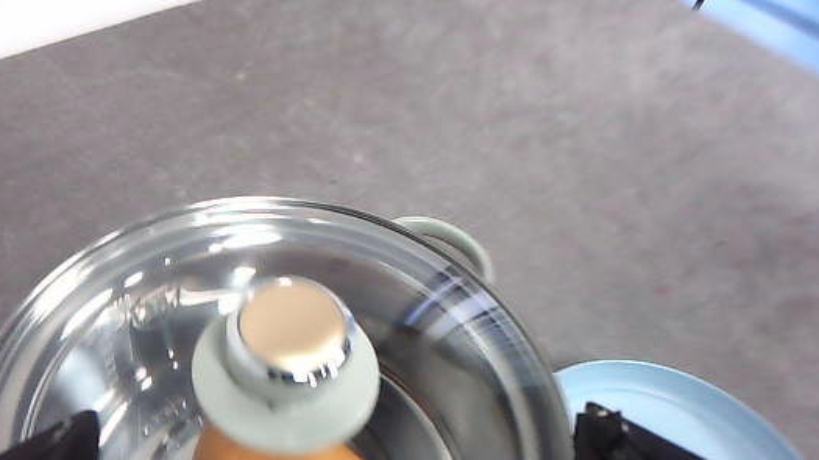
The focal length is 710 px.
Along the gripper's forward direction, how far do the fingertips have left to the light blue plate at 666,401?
30.3 cm
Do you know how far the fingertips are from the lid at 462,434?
22.5 cm
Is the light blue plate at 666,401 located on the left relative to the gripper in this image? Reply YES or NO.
NO
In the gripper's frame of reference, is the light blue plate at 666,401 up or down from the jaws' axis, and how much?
down 16.7 cm
